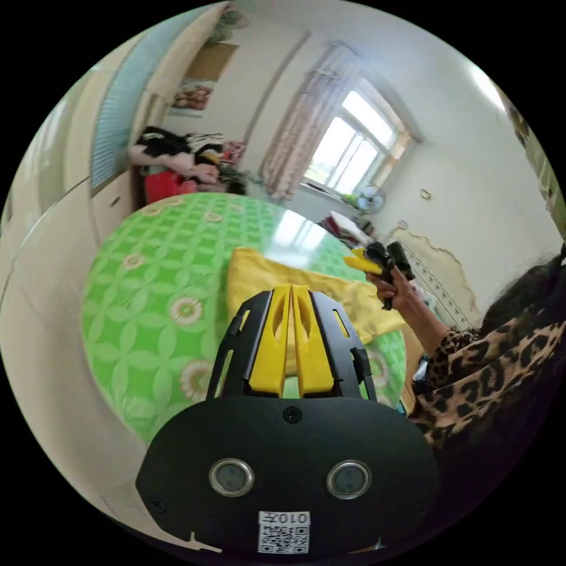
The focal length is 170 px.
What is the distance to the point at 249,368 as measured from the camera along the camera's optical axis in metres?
0.067

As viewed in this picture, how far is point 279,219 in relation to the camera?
813 millimetres

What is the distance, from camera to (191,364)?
0.245m

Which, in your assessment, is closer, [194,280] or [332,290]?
[194,280]

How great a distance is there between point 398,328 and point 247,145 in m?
2.310

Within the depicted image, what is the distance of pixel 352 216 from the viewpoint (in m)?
2.774

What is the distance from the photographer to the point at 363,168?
246.2 centimetres

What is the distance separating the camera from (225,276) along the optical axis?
0.411 metres

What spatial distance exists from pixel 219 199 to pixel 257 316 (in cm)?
83.9

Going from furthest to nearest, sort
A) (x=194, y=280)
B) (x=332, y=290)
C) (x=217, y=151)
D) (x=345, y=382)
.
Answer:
1. (x=217, y=151)
2. (x=332, y=290)
3. (x=194, y=280)
4. (x=345, y=382)

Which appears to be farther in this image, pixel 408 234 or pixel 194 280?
pixel 408 234

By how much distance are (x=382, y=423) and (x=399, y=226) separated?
3.399 meters

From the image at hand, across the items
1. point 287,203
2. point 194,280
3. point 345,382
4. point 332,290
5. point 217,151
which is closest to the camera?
point 345,382

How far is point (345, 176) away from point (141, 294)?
3349 mm

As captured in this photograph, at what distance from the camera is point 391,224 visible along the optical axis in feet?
8.542

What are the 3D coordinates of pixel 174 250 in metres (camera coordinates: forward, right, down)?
(0.393, -0.304, -0.104)

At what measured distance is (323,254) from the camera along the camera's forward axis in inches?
28.55

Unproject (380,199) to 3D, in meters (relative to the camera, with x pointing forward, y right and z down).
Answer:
(2.113, 1.491, -1.383)

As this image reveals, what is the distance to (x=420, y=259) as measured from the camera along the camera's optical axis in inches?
85.05

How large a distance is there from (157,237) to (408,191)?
361.5 cm

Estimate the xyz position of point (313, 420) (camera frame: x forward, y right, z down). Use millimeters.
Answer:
(44, 9, 43)

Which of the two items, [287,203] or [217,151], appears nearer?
[217,151]

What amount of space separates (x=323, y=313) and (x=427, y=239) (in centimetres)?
314.8
